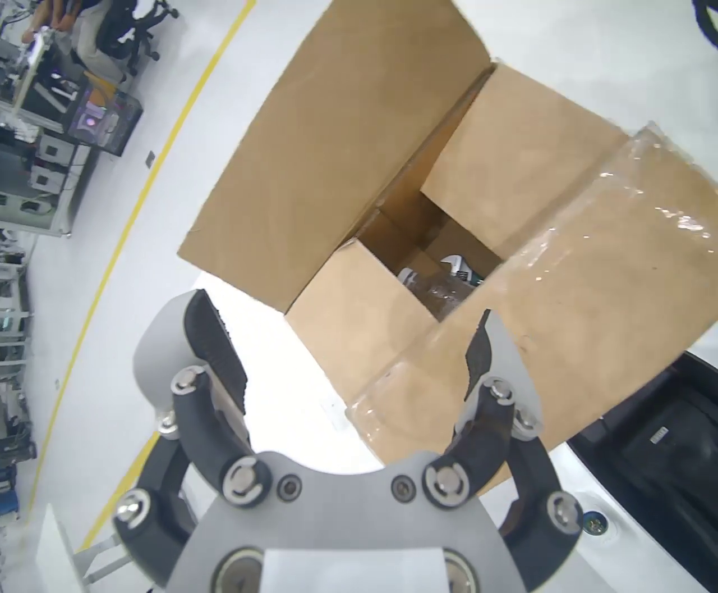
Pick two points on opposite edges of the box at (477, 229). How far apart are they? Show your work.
Actual size: about 31.7 cm
Edge pixels: (354, 424), (562, 96)
Size in the image = sqrt((562 - 354)^2 + (424 - 96)^2) = 388 px
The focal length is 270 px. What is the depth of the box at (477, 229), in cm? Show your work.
Distance from the camera = focal length * actual size / size in the image = 270 * 31.7 / 388 = 22.1 cm
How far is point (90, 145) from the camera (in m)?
2.01
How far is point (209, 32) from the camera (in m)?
1.67
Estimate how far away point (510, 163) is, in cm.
21.8
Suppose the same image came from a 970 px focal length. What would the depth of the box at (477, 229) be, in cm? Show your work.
Distance from the camera = focal length * actual size / size in the image = 970 * 31.7 / 388 = 79.2 cm
